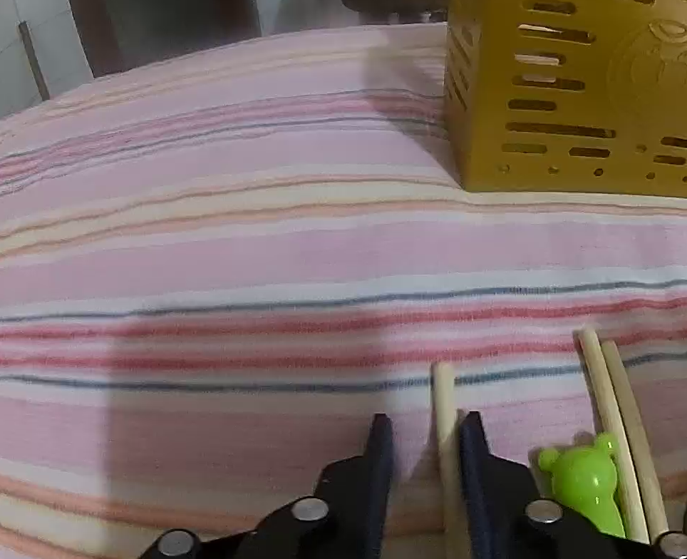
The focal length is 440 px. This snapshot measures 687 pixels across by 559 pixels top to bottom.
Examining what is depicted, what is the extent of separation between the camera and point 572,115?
147 millimetres

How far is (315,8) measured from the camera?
888mm

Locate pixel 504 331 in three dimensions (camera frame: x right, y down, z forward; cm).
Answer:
(5.1, 1.6, 13.3)

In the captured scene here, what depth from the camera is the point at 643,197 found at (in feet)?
0.554

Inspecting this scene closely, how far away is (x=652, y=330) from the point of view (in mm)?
124

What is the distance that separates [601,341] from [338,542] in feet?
0.350

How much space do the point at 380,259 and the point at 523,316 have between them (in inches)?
2.13

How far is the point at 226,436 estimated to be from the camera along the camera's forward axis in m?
0.123

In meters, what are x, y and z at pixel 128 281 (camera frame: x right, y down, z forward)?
(-0.090, -0.001, 0.167)

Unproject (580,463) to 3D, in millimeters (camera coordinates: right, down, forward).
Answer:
(60, 48, 95)

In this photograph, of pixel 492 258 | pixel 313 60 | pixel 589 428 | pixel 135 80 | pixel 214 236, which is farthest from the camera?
pixel 135 80

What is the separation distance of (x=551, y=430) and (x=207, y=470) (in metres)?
0.101

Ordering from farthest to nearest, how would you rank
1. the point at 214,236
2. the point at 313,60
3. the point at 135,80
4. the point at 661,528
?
the point at 135,80 → the point at 313,60 → the point at 214,236 → the point at 661,528

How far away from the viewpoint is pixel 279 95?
9.70 inches

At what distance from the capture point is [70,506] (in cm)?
11.1

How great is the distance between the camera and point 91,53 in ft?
4.173

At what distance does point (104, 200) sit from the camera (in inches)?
8.10

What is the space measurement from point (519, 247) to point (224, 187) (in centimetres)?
13.0

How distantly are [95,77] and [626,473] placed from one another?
5.997 ft

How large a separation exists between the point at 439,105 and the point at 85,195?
0.657 feet

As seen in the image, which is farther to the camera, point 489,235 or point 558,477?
point 489,235

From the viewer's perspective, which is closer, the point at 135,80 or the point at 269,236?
the point at 269,236

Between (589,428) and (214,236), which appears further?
(214,236)
